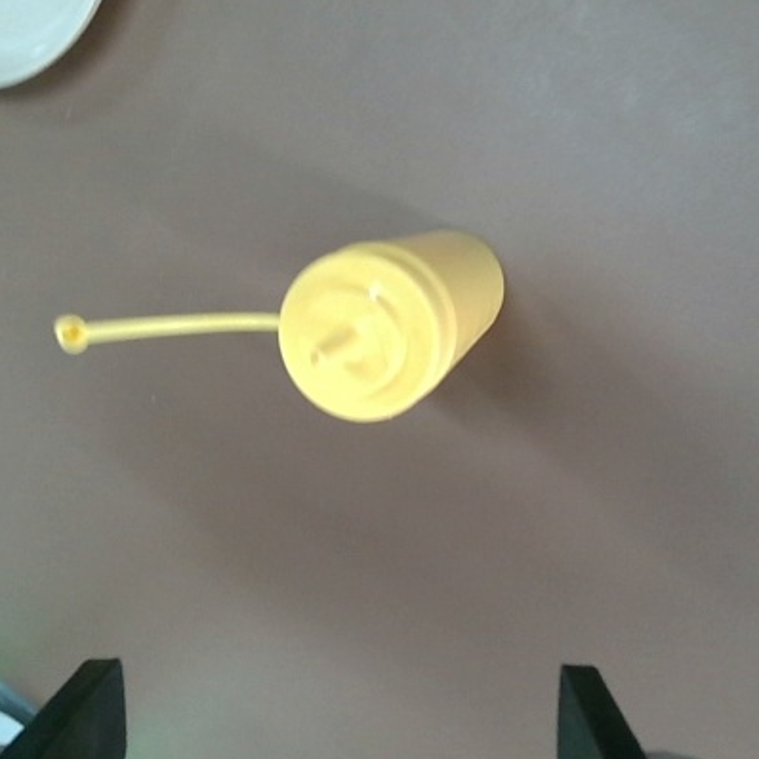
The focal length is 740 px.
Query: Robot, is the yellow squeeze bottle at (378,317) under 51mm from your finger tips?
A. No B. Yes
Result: A.
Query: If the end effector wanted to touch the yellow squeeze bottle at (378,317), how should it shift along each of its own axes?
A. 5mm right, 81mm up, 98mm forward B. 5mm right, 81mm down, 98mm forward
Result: A.
